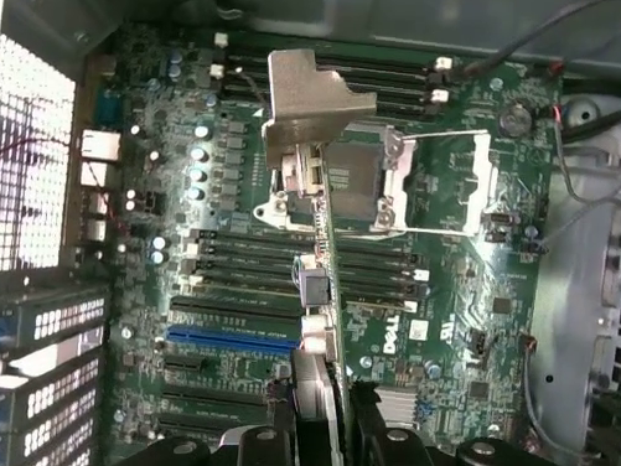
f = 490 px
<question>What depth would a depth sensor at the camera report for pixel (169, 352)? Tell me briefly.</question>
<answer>32.9 centimetres or so.</answer>
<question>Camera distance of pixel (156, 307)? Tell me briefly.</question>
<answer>It's roughly 33.0 centimetres from the lens.</answer>
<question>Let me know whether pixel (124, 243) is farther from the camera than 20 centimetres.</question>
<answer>yep</answer>
